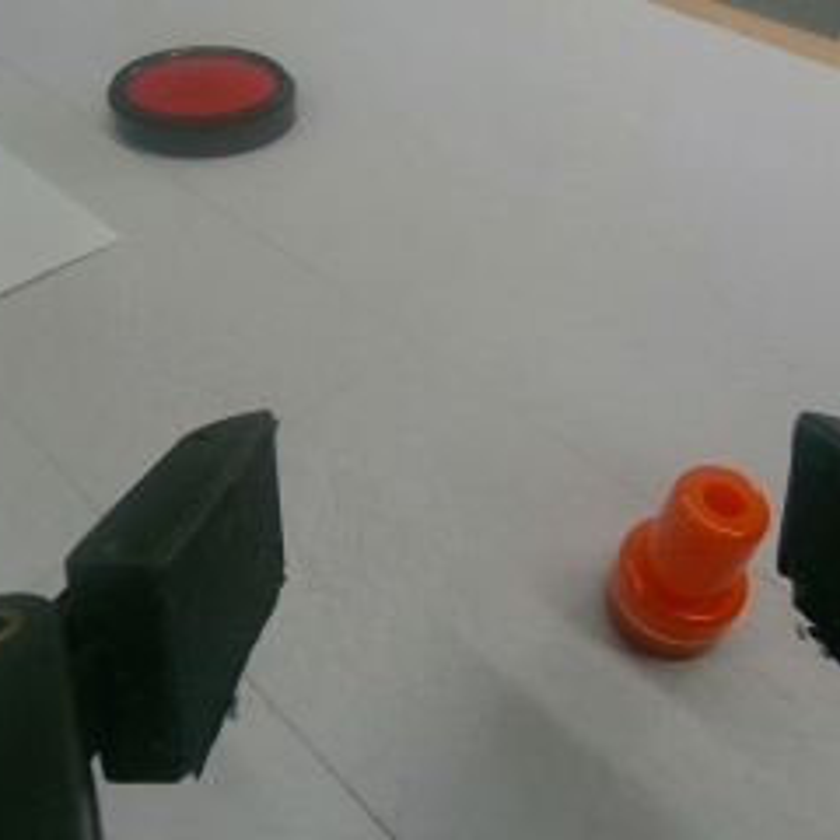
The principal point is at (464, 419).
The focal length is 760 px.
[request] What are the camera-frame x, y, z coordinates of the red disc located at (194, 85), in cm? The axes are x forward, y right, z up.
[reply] (29.0, -10.3, 12.7)
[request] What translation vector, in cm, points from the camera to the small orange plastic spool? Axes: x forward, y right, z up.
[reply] (14.3, 4.1, -3.1)
